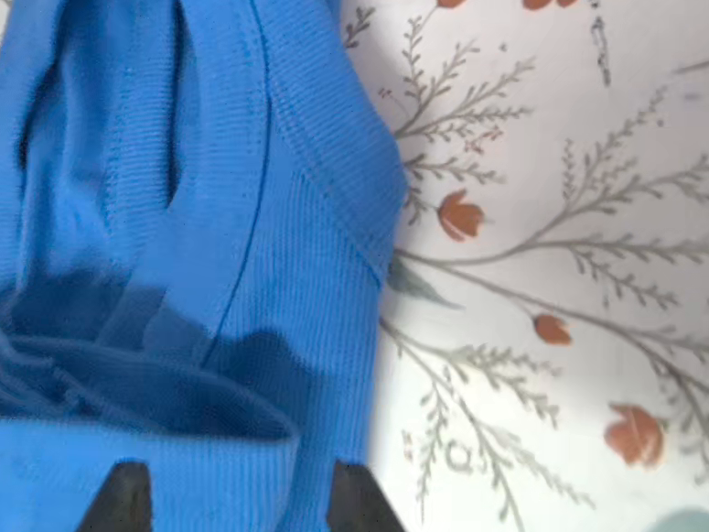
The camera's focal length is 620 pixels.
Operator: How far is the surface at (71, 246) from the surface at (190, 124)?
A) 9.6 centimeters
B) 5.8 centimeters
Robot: B
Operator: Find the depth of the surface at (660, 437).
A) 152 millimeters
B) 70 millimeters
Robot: A
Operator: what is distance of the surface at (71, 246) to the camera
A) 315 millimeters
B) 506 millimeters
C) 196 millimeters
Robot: C
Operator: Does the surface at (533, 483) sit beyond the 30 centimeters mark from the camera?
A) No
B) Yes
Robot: A
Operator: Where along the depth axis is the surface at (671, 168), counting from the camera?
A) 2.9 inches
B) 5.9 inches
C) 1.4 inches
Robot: B
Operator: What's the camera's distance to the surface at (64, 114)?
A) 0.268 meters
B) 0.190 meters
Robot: B
